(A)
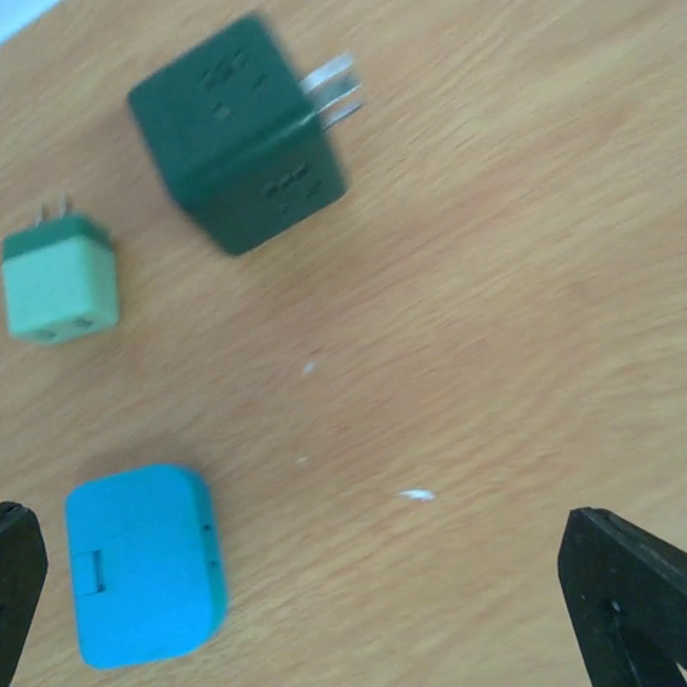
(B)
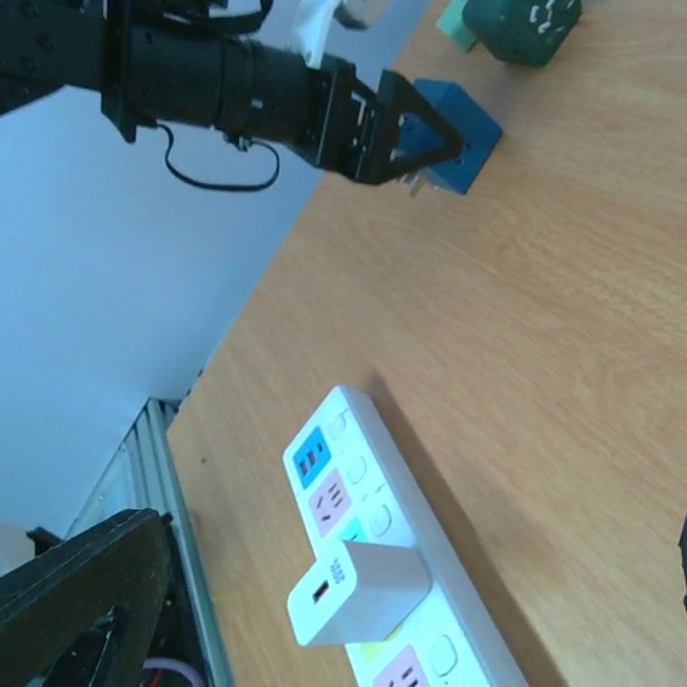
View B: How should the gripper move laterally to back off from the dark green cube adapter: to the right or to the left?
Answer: left
